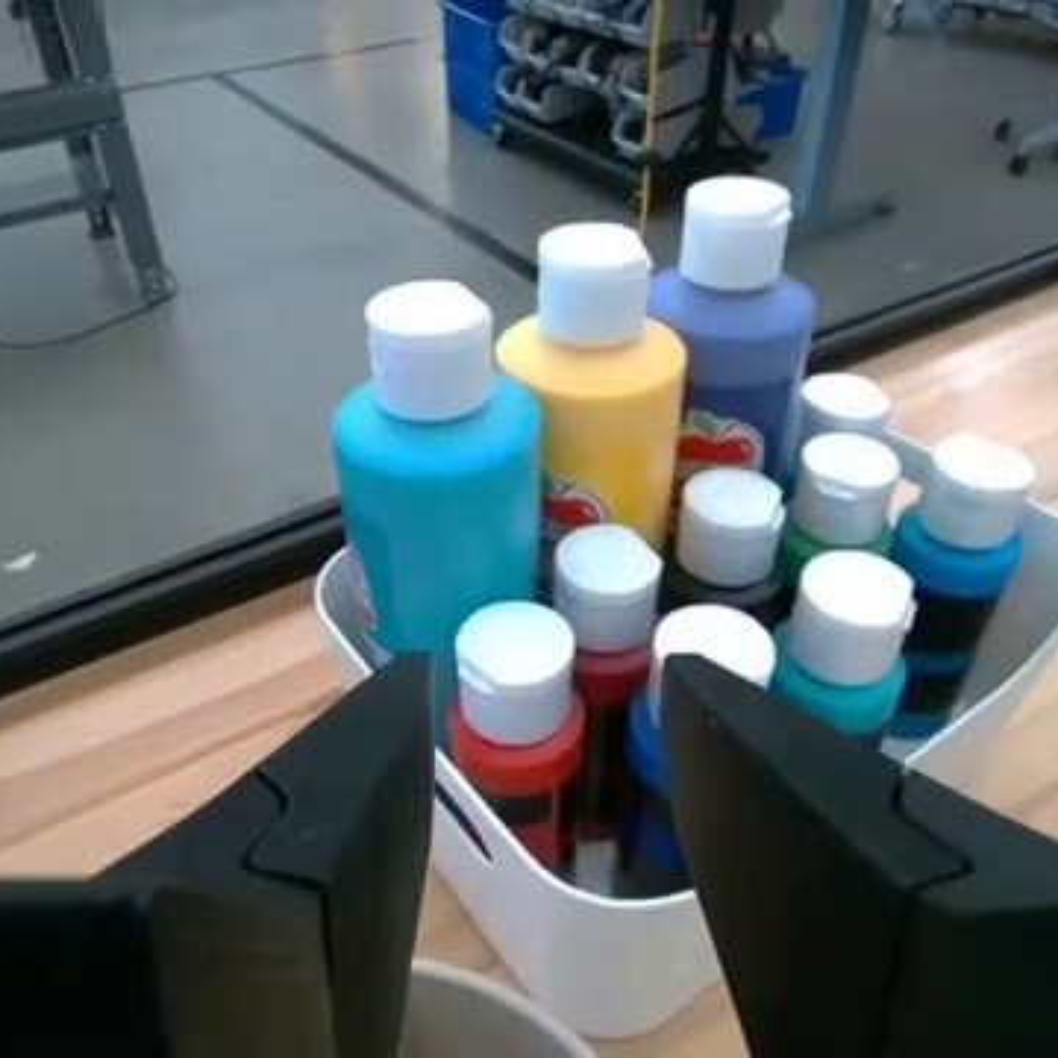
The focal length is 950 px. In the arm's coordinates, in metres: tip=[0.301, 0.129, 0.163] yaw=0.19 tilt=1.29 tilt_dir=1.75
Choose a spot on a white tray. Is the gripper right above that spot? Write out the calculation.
White tray: pixel (612, 959)
Spot straight below the gripper: below the image
Gap right in the image ~ 0.023 m
Gap up in the image ~ 0.037 m
Image right, in the arm's axes = (cos(yaw), sin(yaw)) = (cos(0.19), sin(0.19)) = (0.982, 0.189)
Image up, in the arm's axes = (-sin(yaw), cos(yaw)) = (-0.189, 0.982)
Move = gap right * image right + gap up * image up = 0.023 * (0.982, 0.189) + 0.037 * (-0.189, 0.982) = (0.016, 0.041) m
Goal = tip + move = (0.301, 0.129) + (0.016, 0.041) = (0.317, 0.170) m
Distance to move = sqrt(0.016**2 + 0.041**2) = 0.044 m
Lined up (within 0.02 m)? 0.044 >= 0.02, so no
